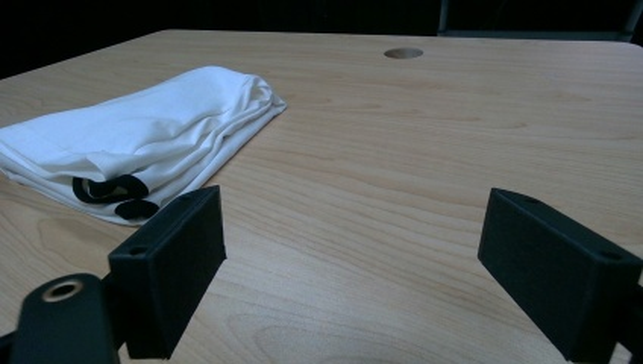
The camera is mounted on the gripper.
Input: Point x=548, y=69 and point x=489, y=184: which one is nearer to the camera? Use a full sentence.
Output: Comparing how far point x=548, y=69 and point x=489, y=184 are from the camera, the nearer is point x=489, y=184.
Input: Please tell me the depth of point x=520, y=147 as seen from the camera. No need to be exact. Use a full sentence.
Output: The estimated depth of point x=520, y=147 from the camera is 23cm.
Input: What's the camera's distance to point x=35, y=144? No need to be exact. Use a full sentence.
Output: The photo places point x=35, y=144 at a depth of 23cm.
Input: In three-dimensional space, how far apart are point x=332, y=65 and point x=520, y=147? No need to be exact. Use a full sentence.
Output: The distance separating point x=332, y=65 and point x=520, y=147 is roughly 25cm.
Input: Tell me if point x=213, y=176 is nearer to the camera than 18cm. (Y/N)
Output: N
Input: camera to point x=411, y=299 distance pls
No need to be exact. Use a full sentence.
Output: The distance from the camera to point x=411, y=299 is 14cm.
